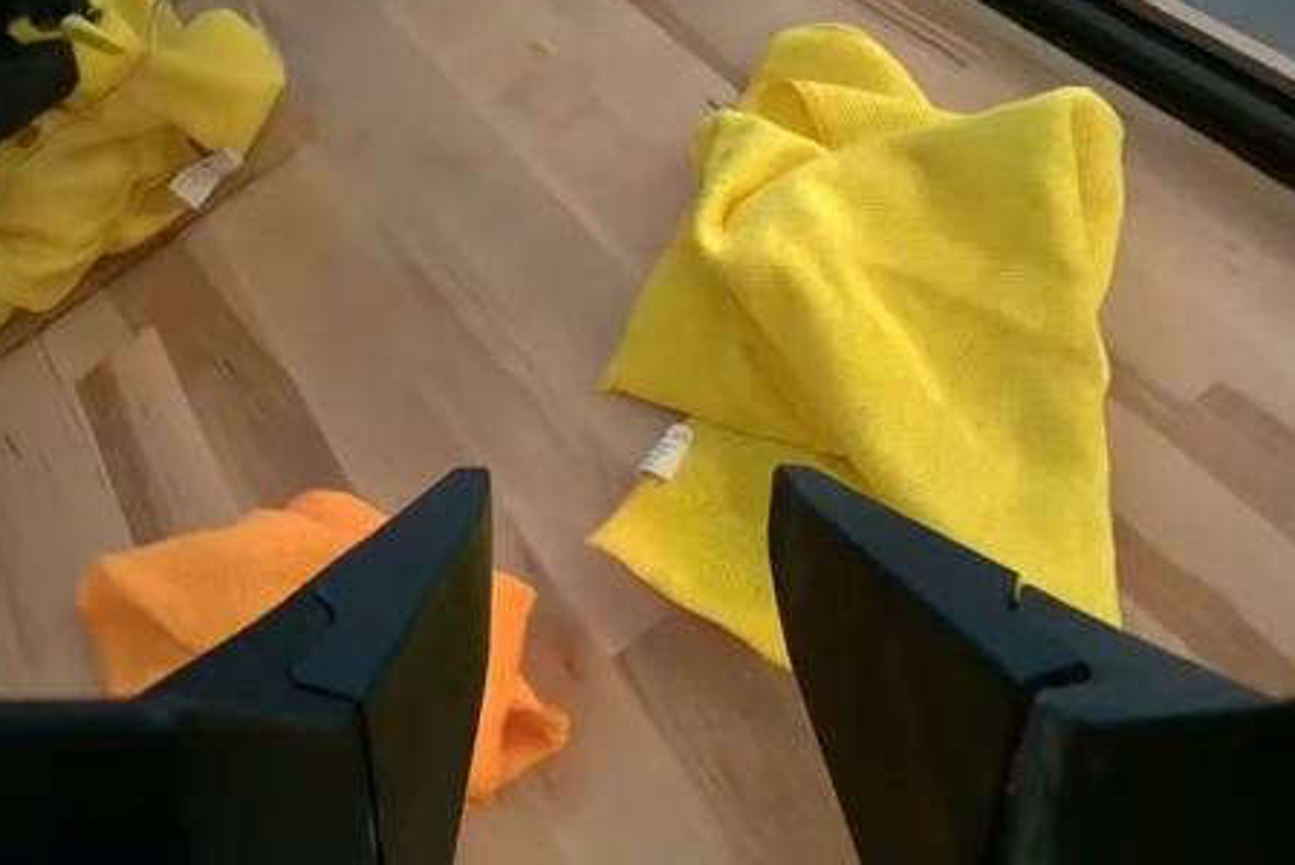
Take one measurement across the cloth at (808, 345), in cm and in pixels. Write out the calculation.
True size ~ 15.7 cm
Edges: (621, 344), (1104, 347)
Size in pixels = sqrt((1104 - 621)**2 + (347 - 344)**2) = 483 px
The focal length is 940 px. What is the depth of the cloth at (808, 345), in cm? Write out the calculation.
Distance from the camera = focal length * true size / size in pixels = 940 * 15.7 / 483 = 30.6 cm
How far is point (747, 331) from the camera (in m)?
0.33
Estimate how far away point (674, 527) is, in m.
0.31
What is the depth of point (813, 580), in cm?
9.2
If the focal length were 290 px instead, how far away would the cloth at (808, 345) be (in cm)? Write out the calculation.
Distance from the camera = focal length * true size / size in pixels = 290 * 15.7 / 483 = 9.4 cm
